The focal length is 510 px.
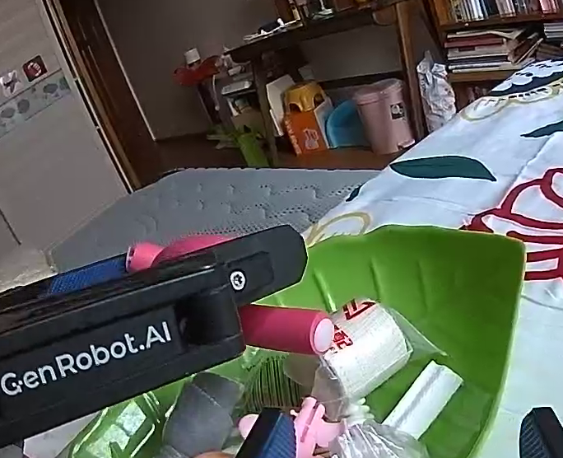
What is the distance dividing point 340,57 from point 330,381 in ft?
9.130

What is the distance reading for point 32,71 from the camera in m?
2.861

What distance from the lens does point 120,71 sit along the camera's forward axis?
4.768 m

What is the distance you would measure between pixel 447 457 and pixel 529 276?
12.0 centimetres

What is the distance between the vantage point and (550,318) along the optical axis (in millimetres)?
206

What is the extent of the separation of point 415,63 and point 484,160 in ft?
6.103

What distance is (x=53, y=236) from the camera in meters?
3.107

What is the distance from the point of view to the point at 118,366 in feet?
0.288

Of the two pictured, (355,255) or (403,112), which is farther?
(403,112)

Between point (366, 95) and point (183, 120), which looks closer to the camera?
point (366, 95)

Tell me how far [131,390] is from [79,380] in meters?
0.010

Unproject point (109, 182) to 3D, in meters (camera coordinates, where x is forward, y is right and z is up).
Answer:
(3.282, -1.167, 0.326)

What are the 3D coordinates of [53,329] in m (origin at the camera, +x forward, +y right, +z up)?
(0.082, -0.041, -0.016)

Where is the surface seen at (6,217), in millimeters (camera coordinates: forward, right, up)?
(2898, -1775, 117)

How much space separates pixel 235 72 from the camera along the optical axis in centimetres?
309.4

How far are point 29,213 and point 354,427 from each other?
10.820ft

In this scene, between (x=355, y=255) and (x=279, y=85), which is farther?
(x=279, y=85)

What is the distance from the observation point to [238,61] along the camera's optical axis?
2858 mm

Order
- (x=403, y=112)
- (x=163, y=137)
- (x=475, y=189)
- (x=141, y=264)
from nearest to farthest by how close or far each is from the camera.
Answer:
(x=141, y=264) → (x=475, y=189) → (x=403, y=112) → (x=163, y=137)

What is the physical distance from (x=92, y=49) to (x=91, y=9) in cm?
42.2

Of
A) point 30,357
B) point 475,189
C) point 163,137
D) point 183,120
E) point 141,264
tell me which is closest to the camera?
point 30,357

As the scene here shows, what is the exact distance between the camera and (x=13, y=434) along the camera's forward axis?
77 millimetres

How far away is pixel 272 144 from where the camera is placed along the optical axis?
2990mm
